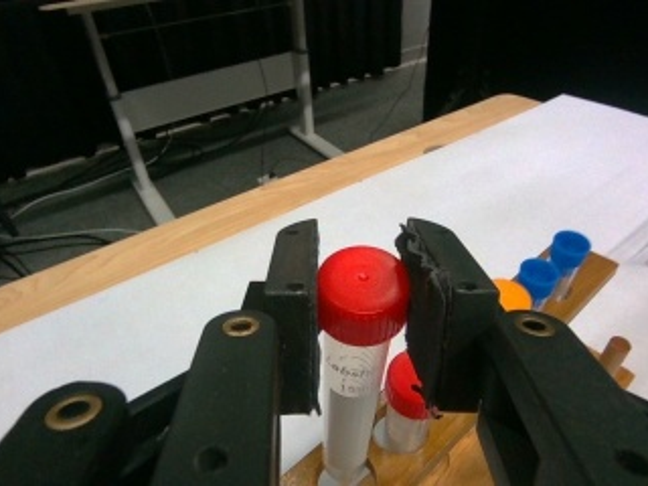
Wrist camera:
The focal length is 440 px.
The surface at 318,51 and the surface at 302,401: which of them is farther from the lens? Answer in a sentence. The surface at 318,51 sits farther back.
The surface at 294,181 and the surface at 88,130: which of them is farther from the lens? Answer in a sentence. The surface at 88,130 sits farther back.
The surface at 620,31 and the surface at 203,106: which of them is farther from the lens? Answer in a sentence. The surface at 203,106 sits farther back.
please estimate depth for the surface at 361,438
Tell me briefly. Roughly 13.6 cm from the viewpoint.
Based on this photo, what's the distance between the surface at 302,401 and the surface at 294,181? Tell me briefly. 48.3 cm
